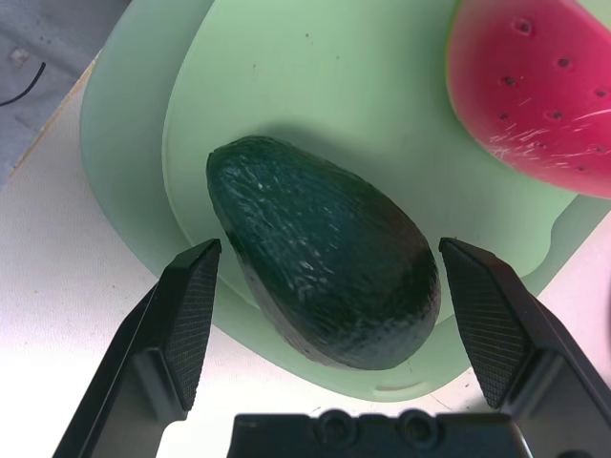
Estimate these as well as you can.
To fit around the avocado, the fingers should spread 5.5 centimeters.
The range from the camera to the avocado is 10.3 centimeters.
The real-world length of the avocado comes to approximately 8.2 centimeters.
